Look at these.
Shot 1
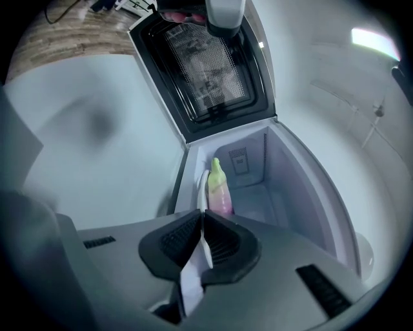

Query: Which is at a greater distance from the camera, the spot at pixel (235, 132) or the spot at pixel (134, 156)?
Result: the spot at pixel (235, 132)
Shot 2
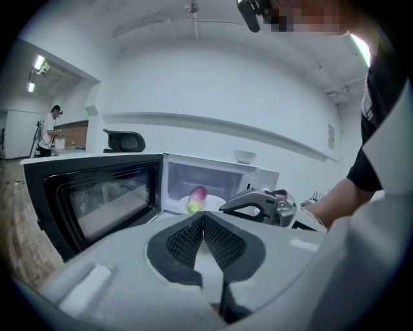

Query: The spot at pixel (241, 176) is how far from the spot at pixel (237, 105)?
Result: 50.9 in
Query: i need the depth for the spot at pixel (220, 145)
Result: 56.7 in
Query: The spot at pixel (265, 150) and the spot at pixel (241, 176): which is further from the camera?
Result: the spot at pixel (265, 150)
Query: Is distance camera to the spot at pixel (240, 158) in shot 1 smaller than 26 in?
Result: yes
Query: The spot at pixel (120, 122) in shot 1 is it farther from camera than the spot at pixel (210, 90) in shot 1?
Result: no
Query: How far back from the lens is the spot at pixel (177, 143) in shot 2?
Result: 57.3 in
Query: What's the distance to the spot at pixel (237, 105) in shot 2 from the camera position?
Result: 48.7 in
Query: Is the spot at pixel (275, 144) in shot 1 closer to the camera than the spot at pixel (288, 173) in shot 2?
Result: yes
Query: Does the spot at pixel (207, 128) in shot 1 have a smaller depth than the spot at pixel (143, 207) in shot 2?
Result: yes
